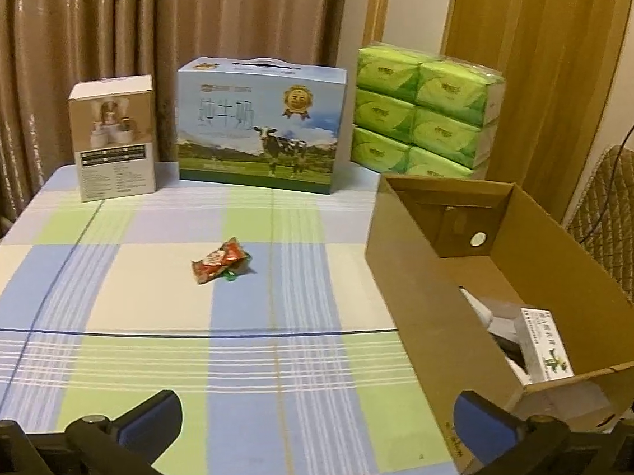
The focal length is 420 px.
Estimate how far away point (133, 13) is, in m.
1.095
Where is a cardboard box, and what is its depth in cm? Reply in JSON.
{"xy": [110, 112], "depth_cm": 53.4}
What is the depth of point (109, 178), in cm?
60.2
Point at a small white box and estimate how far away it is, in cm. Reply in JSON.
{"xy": [542, 347], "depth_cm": 39.6}
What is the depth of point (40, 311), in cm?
42.2
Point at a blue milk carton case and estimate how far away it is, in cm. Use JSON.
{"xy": [253, 120], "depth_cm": 62.6}
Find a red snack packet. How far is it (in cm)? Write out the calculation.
Location: (232, 254)
Opposite edges: (195, 276), (241, 248)
Size in the image = sqrt((241 - 195)**2 + (276 - 248)**2) = 54 px
Real size ~ 6.8 cm
Distance from the camera = focal length * real size / size in the image = 420 * 6.8 / 54 = 52.9 cm
